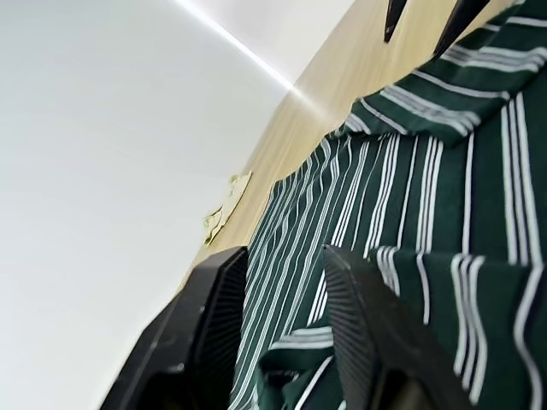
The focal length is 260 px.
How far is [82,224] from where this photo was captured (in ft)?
1.908

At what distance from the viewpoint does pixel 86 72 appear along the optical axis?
2.066 ft

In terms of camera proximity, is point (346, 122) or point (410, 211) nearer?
point (410, 211)

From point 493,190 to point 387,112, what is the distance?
11.9 cm

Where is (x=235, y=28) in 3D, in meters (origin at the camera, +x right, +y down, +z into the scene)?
(-0.133, -0.614, 0.823)

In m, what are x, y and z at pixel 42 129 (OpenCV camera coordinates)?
(-0.516, -0.203, 0.563)

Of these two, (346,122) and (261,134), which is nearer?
(346,122)

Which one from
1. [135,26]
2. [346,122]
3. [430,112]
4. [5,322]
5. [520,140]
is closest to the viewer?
[520,140]

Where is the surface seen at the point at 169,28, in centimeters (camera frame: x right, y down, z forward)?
(-31.5, -56.5, 75.6)

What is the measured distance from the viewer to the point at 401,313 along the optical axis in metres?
0.061

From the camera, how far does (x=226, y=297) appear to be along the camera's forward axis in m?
0.073

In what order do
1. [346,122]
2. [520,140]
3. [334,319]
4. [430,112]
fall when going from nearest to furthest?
[334,319] < [520,140] < [430,112] < [346,122]

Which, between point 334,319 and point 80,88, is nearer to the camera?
point 334,319

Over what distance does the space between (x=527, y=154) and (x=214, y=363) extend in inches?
6.09

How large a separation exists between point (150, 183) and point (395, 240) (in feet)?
2.167

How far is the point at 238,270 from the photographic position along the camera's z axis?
0.085 m

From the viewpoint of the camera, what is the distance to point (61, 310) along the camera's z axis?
53.4 cm

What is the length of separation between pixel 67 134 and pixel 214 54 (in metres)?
0.483

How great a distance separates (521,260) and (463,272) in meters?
0.020

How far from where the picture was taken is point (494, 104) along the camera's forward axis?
0.464ft

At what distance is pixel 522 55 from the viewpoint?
5.47 inches

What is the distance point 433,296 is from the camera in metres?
0.117

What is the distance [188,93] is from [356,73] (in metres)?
0.540
